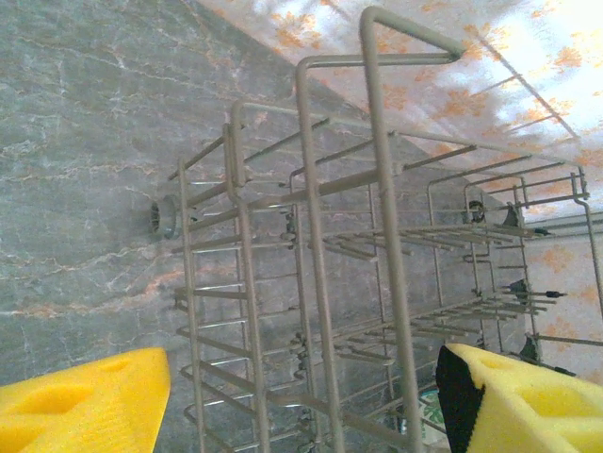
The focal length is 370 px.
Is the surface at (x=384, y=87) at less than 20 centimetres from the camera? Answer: No
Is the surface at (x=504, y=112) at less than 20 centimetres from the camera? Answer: No
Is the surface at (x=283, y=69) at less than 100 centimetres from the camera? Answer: Yes
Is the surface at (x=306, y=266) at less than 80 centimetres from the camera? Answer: Yes
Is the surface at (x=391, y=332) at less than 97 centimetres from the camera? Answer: Yes
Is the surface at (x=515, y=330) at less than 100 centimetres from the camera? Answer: Yes
